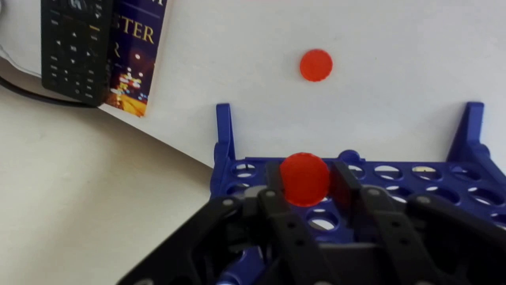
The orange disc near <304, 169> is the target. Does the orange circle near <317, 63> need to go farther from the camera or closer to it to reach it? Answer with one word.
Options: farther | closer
closer
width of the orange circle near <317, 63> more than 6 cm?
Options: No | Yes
No
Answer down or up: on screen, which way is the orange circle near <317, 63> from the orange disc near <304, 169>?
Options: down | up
up
